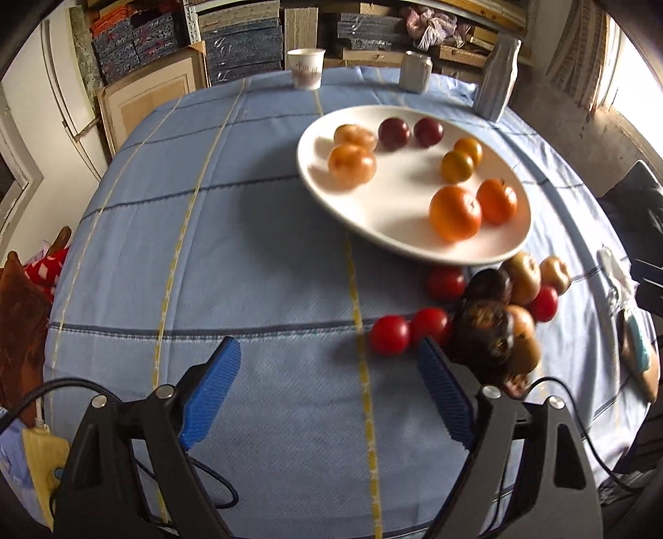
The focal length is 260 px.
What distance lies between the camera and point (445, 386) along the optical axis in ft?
0.269

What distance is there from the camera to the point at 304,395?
0.153m

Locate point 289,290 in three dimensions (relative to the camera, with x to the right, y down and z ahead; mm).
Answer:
(-29, 13, 192)

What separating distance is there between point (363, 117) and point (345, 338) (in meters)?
0.268

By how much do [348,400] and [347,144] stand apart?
0.231m

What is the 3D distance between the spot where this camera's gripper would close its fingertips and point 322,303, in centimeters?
5.8

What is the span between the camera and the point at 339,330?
0.176 metres

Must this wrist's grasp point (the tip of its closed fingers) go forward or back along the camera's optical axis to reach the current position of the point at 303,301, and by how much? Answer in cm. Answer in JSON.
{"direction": "forward", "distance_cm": 5.7}

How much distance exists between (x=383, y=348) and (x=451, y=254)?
100mm

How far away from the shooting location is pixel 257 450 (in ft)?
0.434

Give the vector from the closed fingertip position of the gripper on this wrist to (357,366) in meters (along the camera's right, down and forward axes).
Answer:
(0.020, 0.028, 0.033)

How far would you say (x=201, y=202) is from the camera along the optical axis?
24.1 cm

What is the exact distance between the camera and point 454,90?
1.503ft

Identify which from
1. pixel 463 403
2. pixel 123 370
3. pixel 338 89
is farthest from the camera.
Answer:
pixel 338 89

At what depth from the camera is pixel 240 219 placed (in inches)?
8.96

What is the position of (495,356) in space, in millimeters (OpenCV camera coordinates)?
(100, 50, 123)

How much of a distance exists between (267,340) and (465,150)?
0.289m

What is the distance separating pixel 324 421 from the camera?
144 millimetres

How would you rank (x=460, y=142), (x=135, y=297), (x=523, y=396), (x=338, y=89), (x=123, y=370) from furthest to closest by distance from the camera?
(x=338, y=89) → (x=460, y=142) → (x=135, y=297) → (x=123, y=370) → (x=523, y=396)

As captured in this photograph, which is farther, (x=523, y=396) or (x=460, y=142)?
(x=460, y=142)

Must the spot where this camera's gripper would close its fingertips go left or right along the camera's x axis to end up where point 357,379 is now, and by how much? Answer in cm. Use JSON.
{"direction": "right", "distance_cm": 2.0}

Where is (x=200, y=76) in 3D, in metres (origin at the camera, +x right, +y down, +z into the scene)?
(-0.596, -0.921, 0.810)

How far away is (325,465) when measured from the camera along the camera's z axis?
0.423 ft

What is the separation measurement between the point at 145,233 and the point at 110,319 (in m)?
0.100

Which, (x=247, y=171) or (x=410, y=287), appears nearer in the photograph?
(x=410, y=287)

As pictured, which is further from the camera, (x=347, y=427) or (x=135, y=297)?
(x=135, y=297)

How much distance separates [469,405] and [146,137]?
1.790 ft
